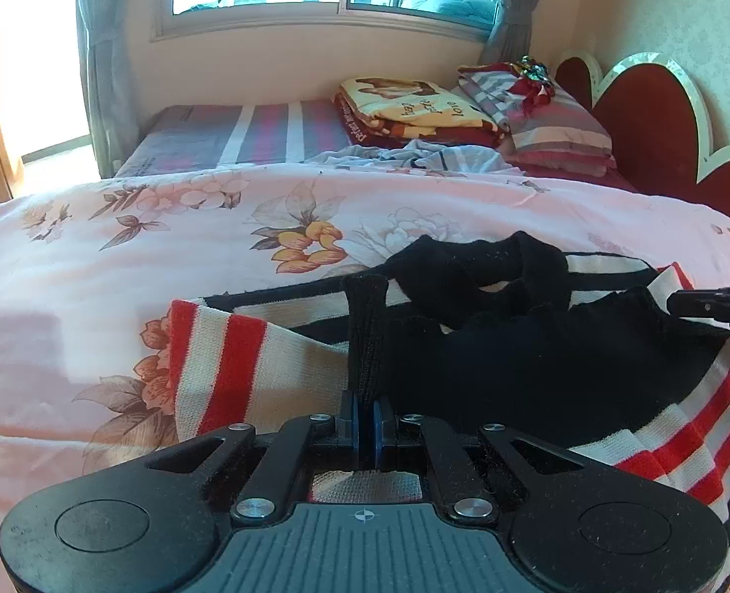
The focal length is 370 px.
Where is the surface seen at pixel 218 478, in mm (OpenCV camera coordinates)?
(-32, 39, 69)

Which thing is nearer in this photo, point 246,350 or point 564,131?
point 246,350

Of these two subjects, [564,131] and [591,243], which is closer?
[591,243]

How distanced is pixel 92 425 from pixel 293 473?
0.16 meters

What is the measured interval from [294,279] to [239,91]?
1581mm

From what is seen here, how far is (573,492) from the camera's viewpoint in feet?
0.19

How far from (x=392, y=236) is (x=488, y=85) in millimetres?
1340

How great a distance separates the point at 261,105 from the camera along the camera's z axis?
143.7 centimetres

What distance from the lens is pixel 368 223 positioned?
1.001ft

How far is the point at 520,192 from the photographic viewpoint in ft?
1.22

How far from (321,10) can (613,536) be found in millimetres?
1821

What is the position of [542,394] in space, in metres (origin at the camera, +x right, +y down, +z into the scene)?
(0.090, 0.049, 0.169)

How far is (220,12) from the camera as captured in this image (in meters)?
1.18

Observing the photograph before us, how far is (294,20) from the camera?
50.32 inches

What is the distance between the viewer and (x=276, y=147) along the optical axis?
42.93 inches

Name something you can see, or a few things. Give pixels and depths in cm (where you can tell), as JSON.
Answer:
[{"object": "striped sleeve", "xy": [226, 365], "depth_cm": 16.6}, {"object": "small knit sweater", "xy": [539, 365]}, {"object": "red headboard", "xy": [663, 117]}, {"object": "pink floral bedspread", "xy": [166, 246], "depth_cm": 26.3}, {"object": "loose pale garment", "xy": [415, 157], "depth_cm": 87.0}]

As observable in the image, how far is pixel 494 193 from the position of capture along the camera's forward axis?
36.3cm

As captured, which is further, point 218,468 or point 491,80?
point 491,80
